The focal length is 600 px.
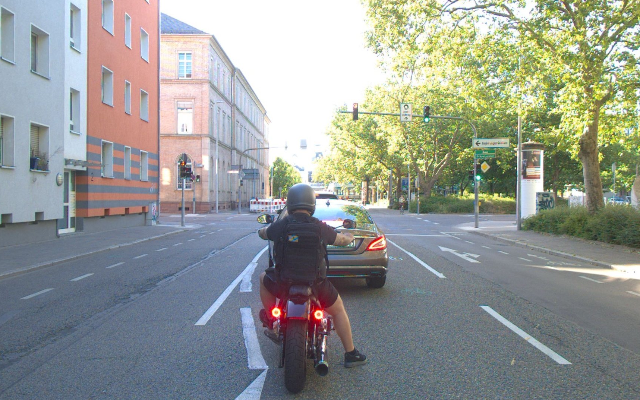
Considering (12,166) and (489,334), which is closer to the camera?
(489,334)

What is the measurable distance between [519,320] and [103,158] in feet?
67.3

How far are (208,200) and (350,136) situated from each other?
3201 cm

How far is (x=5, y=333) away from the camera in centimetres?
704

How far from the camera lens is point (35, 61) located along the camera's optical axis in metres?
18.7

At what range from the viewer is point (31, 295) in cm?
977

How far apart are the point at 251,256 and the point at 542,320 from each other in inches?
358

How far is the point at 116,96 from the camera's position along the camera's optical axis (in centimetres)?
2489

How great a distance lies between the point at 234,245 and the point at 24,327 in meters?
11.9

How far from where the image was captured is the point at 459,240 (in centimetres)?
2206

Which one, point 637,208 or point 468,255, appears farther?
point 637,208

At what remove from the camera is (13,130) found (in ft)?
54.8

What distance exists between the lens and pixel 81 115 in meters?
21.5

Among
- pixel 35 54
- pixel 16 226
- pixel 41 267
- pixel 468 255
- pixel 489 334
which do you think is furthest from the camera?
pixel 35 54

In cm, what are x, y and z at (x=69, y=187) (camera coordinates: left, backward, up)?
(882, -2134, 41)

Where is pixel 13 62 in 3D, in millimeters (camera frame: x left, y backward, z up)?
(8428, -16714, 3615)

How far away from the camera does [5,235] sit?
16547 millimetres

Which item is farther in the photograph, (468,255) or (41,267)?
(468,255)

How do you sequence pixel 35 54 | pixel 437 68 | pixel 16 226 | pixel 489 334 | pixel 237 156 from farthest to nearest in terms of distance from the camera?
pixel 237 156 > pixel 437 68 > pixel 35 54 > pixel 16 226 > pixel 489 334

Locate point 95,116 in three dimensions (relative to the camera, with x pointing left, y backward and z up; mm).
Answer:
(8373, -22555, 2969)

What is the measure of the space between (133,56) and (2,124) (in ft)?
38.3

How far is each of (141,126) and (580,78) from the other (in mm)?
19134

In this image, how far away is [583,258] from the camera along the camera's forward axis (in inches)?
622
